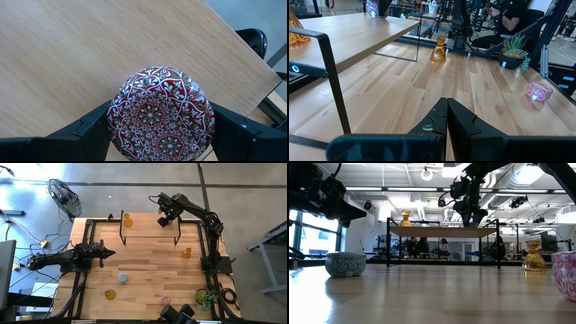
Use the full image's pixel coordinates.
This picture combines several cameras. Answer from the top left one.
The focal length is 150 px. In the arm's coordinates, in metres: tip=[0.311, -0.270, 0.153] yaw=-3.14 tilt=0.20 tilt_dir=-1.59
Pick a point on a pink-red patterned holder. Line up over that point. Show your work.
Pink-red patterned holder: pixel (160, 113)
Where the gripper would land: (160, 106)
Offset right in the picture ≈ -0.003 m
Offset up in the picture ≈ 0.006 m (measured parallel to the ground, though from here the point appears below the landing spot)
Picture right, in the arm's axes = (cos(yaw), sin(yaw)) = (cos(-3.14), sin(-3.14)) = (-1.000, -0.002)
Picture up, in the arm's axes = (-sin(yaw), cos(yaw)) = (0.002, -1.000)
Move = offset right · picture right + offset up · picture up = -0.003 · (-1.000, -0.002) + 0.006 · (0.002, -1.000) = (0.003, -0.006) m
New position = tip + move = (0.311, -0.270) + (0.003, -0.006) = (0.314, -0.276) m
Distance to move = √(0.003² + (-0.006)²) = 0.007 m
Lined up to begin with (within 0.02 m)? 0.007 < 0.02, so yes
